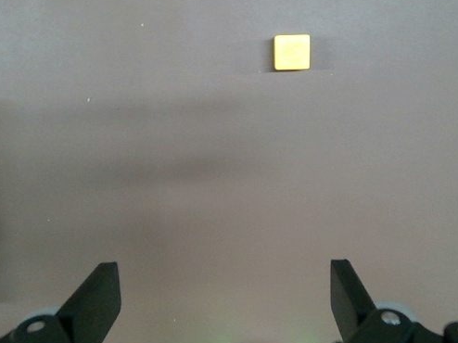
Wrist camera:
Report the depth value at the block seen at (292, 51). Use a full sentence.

The block seen at (292, 51) has a depth from the camera of 0.530 metres.

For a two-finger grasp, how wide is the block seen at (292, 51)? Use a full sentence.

For the block seen at (292, 51), the width is 0.055 metres.

